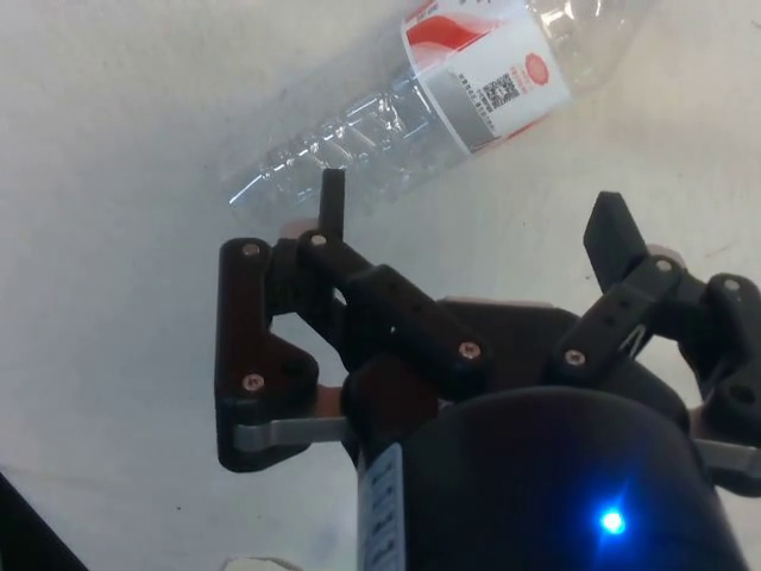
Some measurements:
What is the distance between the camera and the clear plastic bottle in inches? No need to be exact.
15
